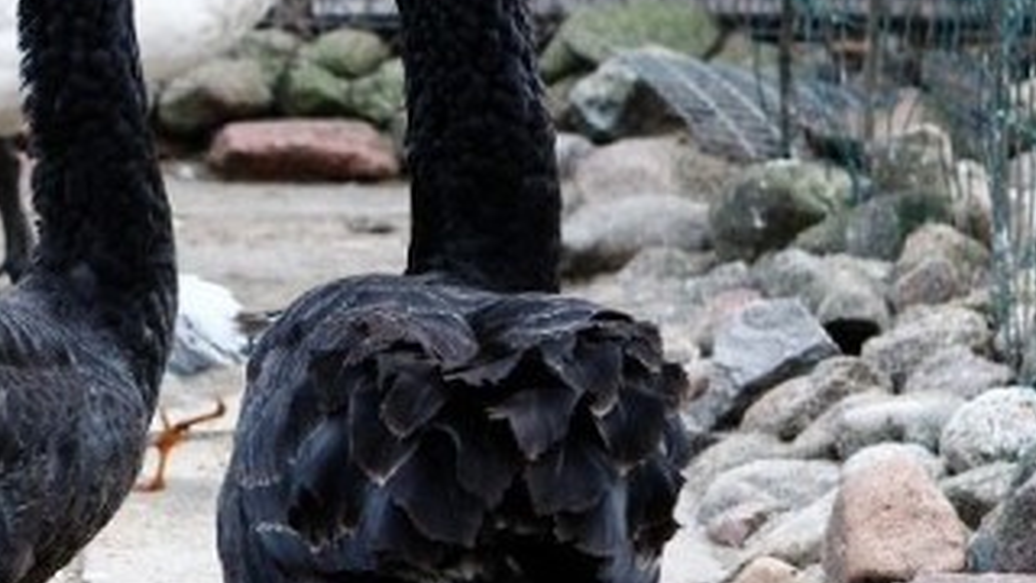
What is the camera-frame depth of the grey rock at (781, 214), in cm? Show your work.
Edge pixels: (718, 255), (844, 172)
Real size across the line of sight ≈ 34.3 cm
Size in the image = √((844 − 718)² + (255 − 172)²) = 151 px
Focal length ≈ 3660 px
Depth = focal length × real size / size in the image = 3660 × 34.3 / 151 = 831.4 cm
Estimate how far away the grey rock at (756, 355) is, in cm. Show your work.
Edge pixels: (692, 411), (824, 324)
Real size across the line of sight ≈ 31.1 cm
Size in the image = √((824 − 692)² + (411 − 324)²) = 158 px
Depth = focal length × real size / size in the image = 3660 × 31.1 / 158 = 720.4 cm
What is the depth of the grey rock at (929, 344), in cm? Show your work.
Edge pixels: (869, 369), (984, 316)
Real size across the line of sight ≈ 24.4 cm
Size in the image = √((984 − 869)² + (369 − 316)²) = 127 px
Depth = focal length × real size / size in the image = 3660 × 24.4 / 127 = 703.2 cm
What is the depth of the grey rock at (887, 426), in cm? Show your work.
Edge pixels: (794, 439), (944, 426)
Real size across the line of sight ≈ 27.0 cm
Size in the image = √((944 − 794)² + (439 − 426)²) = 151 px
Depth = focal length × real size / size in the image = 3660 × 27.0 / 151 = 654.4 cm
